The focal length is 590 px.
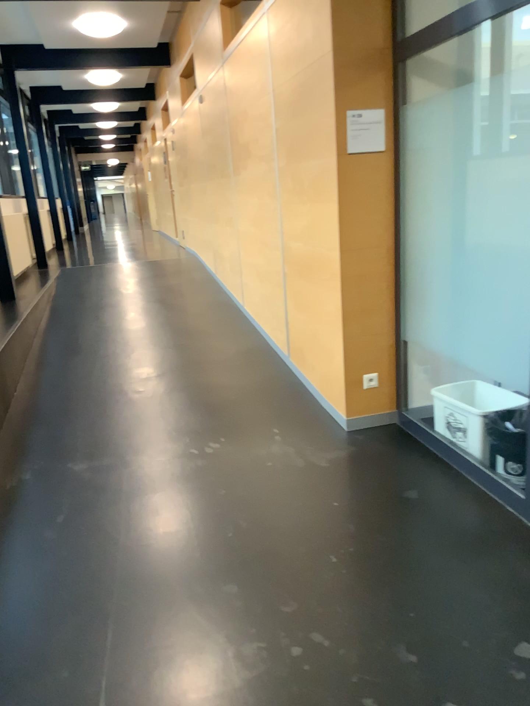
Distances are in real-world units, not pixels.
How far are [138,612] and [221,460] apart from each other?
46.1 inches

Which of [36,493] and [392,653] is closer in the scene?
[392,653]

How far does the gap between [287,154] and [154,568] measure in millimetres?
2776

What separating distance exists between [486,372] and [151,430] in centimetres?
199

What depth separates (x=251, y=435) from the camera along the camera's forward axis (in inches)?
136

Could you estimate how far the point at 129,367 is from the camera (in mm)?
4645

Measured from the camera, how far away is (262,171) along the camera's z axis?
15.0ft

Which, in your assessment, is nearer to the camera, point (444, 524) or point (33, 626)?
point (33, 626)

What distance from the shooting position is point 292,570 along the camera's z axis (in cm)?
222

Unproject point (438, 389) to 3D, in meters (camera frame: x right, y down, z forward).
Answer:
(0.96, 0.24, 3.21)

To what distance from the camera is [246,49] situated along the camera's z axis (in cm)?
467

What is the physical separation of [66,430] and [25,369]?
1.17 meters

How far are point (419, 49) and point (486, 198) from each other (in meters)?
0.89

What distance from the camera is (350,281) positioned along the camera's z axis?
10.5 feet

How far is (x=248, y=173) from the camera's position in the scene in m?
4.98

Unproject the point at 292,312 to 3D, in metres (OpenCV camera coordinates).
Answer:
(0.21, -0.24, 4.22)

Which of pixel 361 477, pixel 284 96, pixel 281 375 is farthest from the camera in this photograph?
pixel 281 375

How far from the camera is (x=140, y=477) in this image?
3037 millimetres

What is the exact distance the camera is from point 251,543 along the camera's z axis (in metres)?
2.40

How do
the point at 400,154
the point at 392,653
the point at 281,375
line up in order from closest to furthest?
the point at 392,653, the point at 400,154, the point at 281,375

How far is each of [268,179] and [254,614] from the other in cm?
327

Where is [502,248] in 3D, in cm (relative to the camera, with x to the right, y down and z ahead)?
(97, -39, 237)

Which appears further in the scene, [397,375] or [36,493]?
[397,375]
